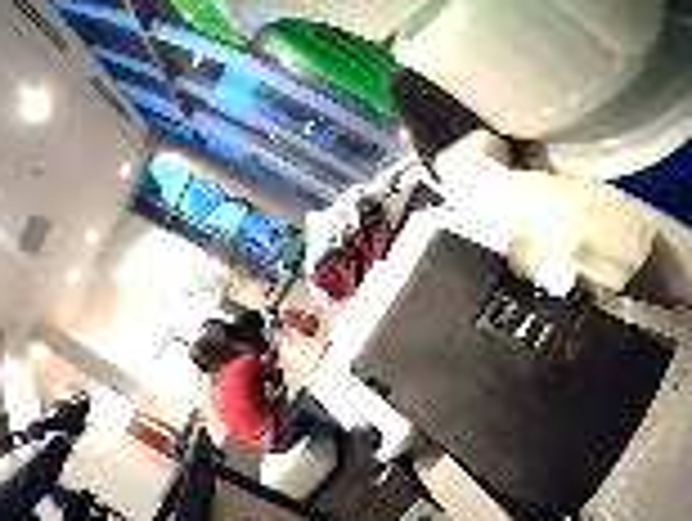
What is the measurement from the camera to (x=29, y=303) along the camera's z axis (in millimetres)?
3713

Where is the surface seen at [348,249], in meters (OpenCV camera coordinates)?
(0.011, -0.044, 1.330)

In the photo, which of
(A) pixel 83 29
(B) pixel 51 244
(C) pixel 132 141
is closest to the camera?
(A) pixel 83 29

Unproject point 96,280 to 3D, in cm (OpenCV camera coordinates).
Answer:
(-462.7, 24.8, 528.6)

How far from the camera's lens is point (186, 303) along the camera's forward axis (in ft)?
18.847

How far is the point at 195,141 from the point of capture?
18.558 feet

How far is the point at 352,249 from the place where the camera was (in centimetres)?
132.8

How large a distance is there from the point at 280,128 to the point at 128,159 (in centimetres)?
328.4

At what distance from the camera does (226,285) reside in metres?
6.076

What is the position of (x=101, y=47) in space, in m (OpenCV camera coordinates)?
(-3.074, -3.126, 3.505)

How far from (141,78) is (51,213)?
245.6 cm

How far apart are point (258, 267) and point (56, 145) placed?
3978 mm

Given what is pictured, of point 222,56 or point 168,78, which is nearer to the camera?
point 222,56

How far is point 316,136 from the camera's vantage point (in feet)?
14.163

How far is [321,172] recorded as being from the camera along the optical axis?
4.981 meters

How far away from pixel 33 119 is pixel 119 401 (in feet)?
15.416

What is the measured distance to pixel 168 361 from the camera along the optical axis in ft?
17.327

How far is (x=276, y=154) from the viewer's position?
4.887 m

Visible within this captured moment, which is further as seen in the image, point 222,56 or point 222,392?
point 222,56

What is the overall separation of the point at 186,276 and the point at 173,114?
2909mm

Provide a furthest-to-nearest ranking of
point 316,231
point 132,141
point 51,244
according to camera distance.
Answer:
point 132,141 → point 51,244 → point 316,231

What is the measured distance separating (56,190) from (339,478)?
5089 millimetres
